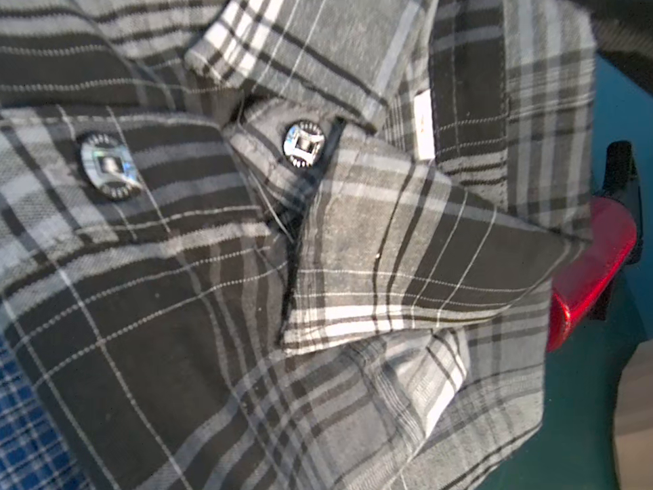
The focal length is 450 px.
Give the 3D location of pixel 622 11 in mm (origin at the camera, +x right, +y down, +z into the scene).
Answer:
(84, -63, 166)

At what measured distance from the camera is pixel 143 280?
3.28 inches

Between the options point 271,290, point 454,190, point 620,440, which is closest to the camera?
point 271,290

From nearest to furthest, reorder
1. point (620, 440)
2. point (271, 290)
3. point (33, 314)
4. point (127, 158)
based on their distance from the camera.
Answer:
point (33, 314) → point (127, 158) → point (271, 290) → point (620, 440)

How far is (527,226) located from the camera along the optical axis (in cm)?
17.1

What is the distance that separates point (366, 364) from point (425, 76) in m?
0.09

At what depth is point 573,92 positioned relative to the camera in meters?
0.17

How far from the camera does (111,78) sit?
0.315 ft

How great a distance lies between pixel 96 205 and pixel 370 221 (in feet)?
0.27

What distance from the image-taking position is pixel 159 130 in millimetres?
101

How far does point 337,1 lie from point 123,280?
9.6 cm

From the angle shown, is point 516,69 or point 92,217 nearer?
point 92,217

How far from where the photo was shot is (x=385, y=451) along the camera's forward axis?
0.15m

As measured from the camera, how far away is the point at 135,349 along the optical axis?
75 millimetres

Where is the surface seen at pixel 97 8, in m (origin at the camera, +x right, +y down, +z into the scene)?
(-0.052, -0.050, 0.101)

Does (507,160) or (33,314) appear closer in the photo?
(33,314)

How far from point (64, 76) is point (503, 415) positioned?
19.6 cm

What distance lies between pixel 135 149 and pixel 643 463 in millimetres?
373

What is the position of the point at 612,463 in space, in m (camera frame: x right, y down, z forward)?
(0.190, 0.143, 0.341)

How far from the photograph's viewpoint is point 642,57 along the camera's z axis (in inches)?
6.87

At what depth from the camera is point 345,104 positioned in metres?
0.14

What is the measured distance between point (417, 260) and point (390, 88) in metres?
0.05

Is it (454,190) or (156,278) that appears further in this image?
(454,190)
